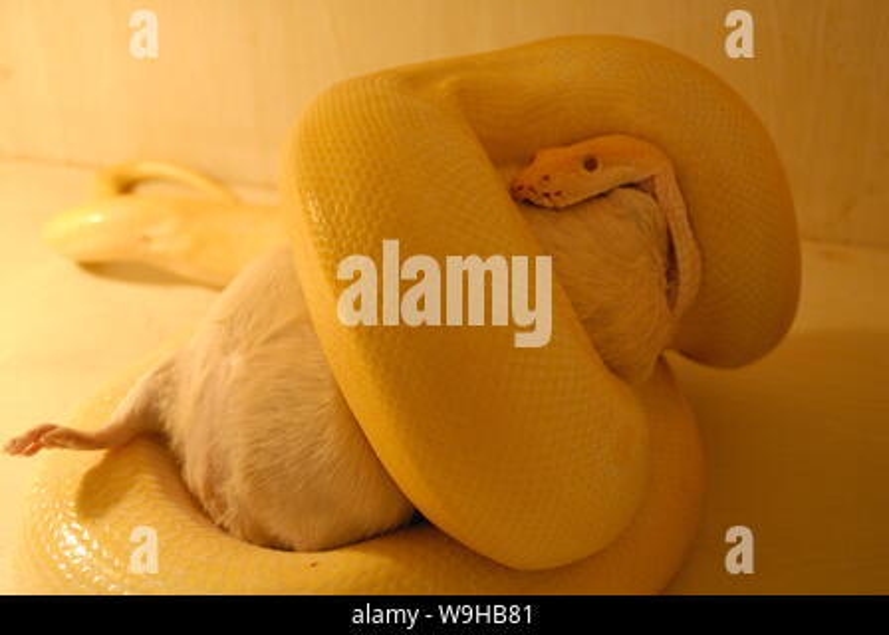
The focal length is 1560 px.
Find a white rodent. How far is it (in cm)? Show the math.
Location: (298, 407)
Edge pixels: (6, 449), (667, 258)
Apparent span = √((667 − 6)² + (449 − 258)²) = 688 px
Actual span ≈ 26.0 cm
Distance = focal length × actual span / apparent span = 1560 × 26.0 / 688 = 59.0 cm
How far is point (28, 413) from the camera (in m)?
0.75
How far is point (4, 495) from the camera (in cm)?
69.3
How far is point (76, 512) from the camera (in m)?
0.60
